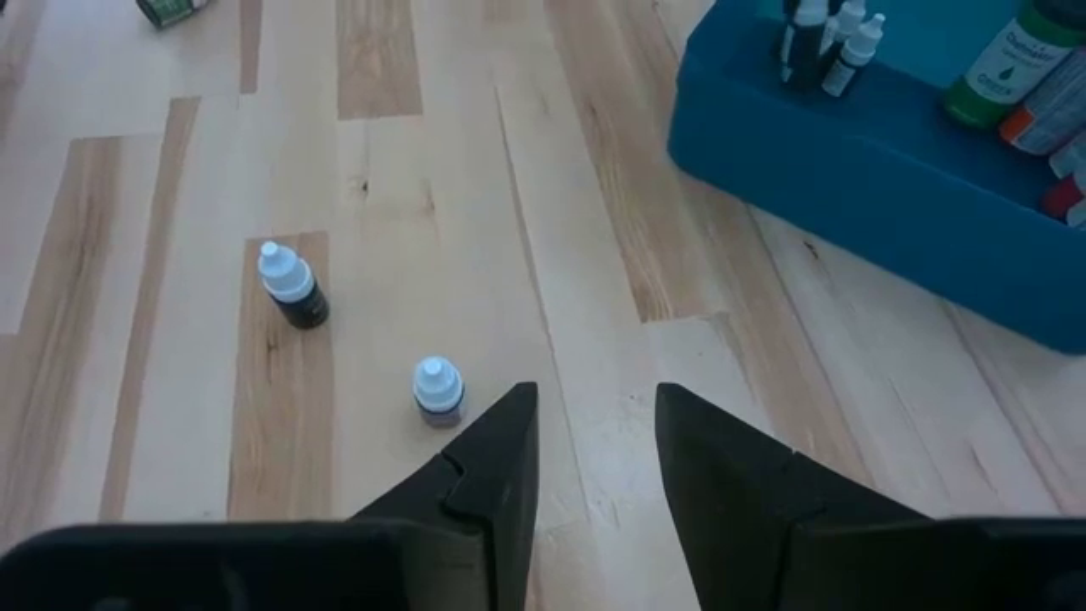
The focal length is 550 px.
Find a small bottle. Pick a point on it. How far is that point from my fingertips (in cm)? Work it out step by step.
Where the fingertips would meet: at (597, 403), depth: about 10.9 cm
Small bottle: at (292, 287), depth: about 21.2 cm
Ahead = object depth - fingertip depth = 21.2 - 10.9 = 10.3 cm
Right of the fingertips: about -10.7 cm
Down from the fingertips: about -2.7 cm
Total distance = sqrt(ahead^2 + right^2 + down^2) = sqrt(10.3^2 + (-10.7)^2 + (-2.7)^2) = 15.1 cm
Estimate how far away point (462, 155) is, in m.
0.297
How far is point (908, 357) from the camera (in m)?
0.261
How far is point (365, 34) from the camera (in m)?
0.337
